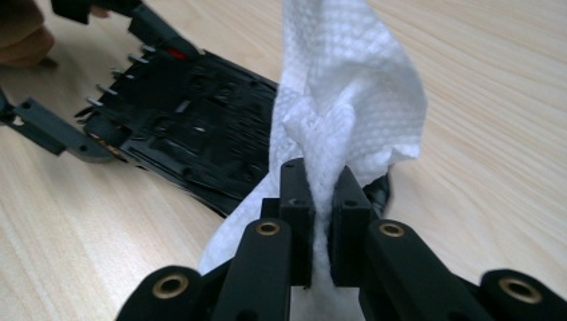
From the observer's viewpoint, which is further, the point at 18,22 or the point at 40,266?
the point at 18,22

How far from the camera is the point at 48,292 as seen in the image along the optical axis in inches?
4.85

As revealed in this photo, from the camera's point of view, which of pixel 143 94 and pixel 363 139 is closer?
pixel 363 139

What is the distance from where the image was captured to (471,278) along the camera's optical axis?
12.2cm

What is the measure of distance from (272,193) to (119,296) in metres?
0.085

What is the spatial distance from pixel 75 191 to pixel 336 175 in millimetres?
141

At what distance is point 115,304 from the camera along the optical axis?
0.394ft

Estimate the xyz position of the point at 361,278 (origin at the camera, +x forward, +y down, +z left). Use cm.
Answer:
(7.3, 3.0, -2.0)

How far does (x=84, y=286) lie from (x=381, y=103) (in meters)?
0.142

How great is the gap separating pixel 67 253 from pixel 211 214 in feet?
0.220

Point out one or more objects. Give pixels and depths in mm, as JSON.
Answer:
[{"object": "wipe", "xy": [348, 114], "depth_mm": 86}]

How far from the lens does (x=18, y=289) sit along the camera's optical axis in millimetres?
124

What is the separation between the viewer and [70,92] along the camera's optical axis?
0.634 feet

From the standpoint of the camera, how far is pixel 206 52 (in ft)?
0.482

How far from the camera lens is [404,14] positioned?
23.8 cm

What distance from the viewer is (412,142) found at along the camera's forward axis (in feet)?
0.349

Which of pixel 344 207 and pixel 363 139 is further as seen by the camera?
pixel 363 139

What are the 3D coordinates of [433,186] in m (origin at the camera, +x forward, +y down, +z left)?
(0.148, 0.013, -0.077)
